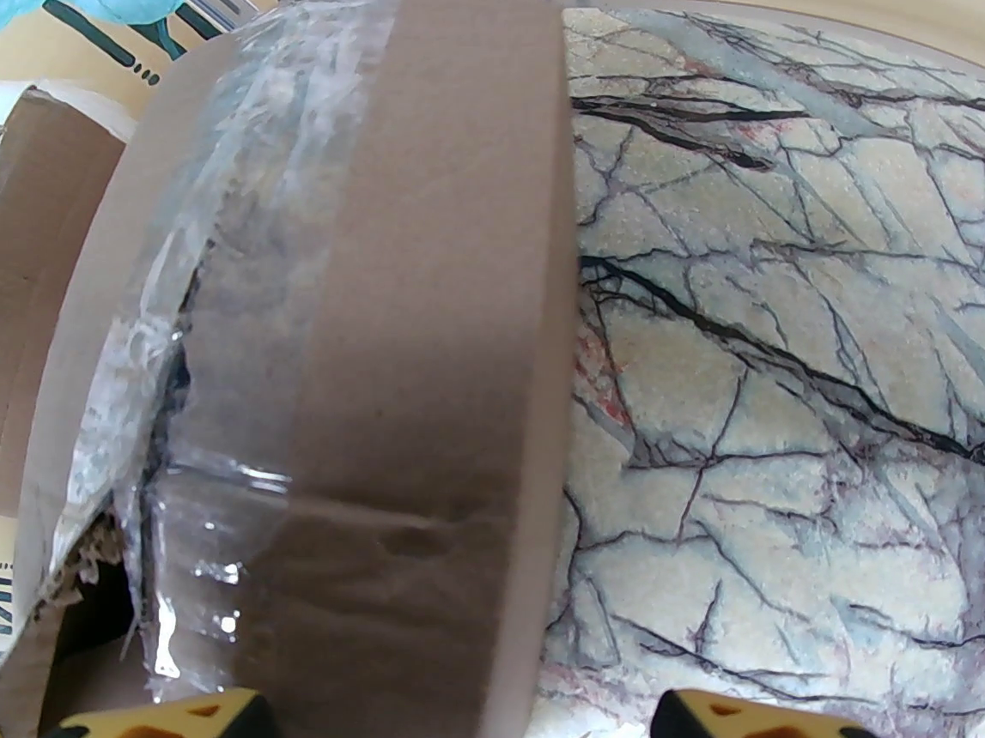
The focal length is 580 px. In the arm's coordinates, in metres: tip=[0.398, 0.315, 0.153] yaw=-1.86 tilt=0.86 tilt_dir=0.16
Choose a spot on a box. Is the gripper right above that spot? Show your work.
Box: pixel (332, 364)
Where the gripper would land: (479, 675)
Gap right in the picture ≈ -0.021 m
Gap up in the picture ≈ 0.054 m
Picture right, in the arm's axes = (cos(yaw), sin(yaw)) = (cos(-1.86), sin(-1.86)) = (-0.285, -0.958)
Picture up, in the arm's axes = (-sin(yaw), cos(yaw)) = (0.958, -0.285)
Move = gap right · picture right + gap up · picture up = -0.021 · (-0.285, -0.958) + 0.054 · (0.958, -0.285) = (0.058, 0.005) m
Target = tip + move = (0.398, 0.315) + (0.058, 0.005) = (0.456, 0.320) m
Distance to move = √(0.058² + 0.005²) = 0.058 m
Lined up (within 0.02 m)? 0.058 ≥ 0.02, so no
